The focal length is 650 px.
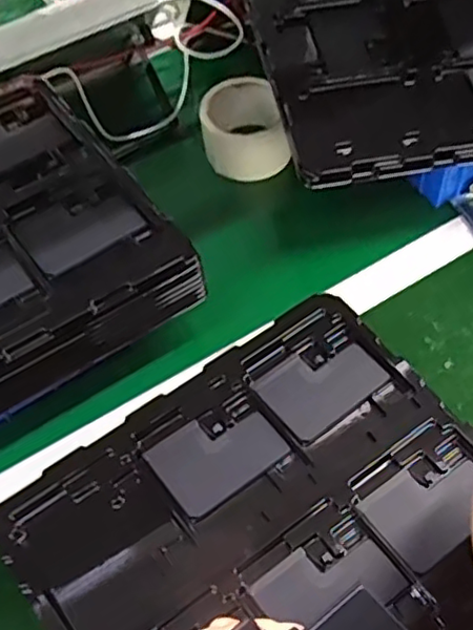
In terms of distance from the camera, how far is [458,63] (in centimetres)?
66.4

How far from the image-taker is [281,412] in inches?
19.24

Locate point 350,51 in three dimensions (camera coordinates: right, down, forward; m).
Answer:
(0.114, -0.242, 0.676)

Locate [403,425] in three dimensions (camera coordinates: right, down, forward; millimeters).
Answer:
(125, 83, 469)

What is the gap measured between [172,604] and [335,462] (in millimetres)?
150

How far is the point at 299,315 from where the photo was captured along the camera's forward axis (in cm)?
53.4

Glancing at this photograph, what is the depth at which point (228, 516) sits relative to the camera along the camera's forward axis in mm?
444

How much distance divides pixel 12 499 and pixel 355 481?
0.244 metres

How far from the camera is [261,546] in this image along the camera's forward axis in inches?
16.69

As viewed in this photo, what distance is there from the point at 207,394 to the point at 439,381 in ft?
0.709

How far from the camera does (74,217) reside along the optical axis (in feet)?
1.881

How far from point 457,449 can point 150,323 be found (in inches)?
10.67

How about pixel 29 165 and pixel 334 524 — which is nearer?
pixel 334 524

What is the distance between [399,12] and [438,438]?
0.465 m

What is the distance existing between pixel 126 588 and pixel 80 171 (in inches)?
13.85

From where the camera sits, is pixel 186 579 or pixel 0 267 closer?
pixel 186 579

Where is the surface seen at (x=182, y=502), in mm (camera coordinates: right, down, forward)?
(-38, 135, 454)

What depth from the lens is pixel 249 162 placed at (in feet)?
2.388

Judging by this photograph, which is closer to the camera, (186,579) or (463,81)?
(186,579)

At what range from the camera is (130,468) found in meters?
0.475

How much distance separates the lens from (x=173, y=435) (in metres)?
0.486

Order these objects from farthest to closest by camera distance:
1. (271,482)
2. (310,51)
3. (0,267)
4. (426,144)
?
(310,51)
(426,144)
(0,267)
(271,482)

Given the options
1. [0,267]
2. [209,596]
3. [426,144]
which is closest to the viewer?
[209,596]
